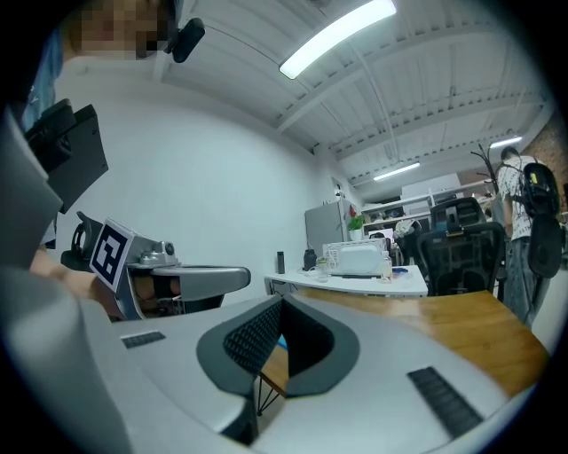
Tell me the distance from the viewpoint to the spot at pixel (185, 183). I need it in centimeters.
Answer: 88.9 centimeters
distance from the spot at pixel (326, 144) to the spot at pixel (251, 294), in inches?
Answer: 107.2 inches
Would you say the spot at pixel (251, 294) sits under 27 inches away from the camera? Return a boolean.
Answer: false
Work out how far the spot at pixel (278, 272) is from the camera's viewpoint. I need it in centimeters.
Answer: 127.5 centimeters
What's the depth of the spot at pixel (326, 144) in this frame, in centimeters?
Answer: 226.5 centimeters
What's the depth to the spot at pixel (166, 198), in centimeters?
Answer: 78.2 centimeters
